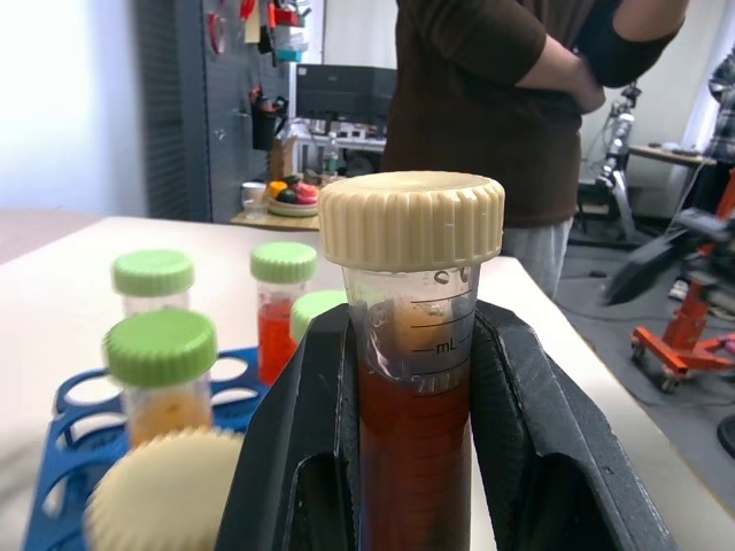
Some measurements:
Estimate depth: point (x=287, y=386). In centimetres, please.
6.8 centimetres

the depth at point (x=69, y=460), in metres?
0.187 metres

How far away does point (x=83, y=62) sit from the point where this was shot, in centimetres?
90.9 centimetres

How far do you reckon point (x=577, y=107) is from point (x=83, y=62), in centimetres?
95.4 centimetres

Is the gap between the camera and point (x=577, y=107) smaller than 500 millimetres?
No

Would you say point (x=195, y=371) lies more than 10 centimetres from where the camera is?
Yes

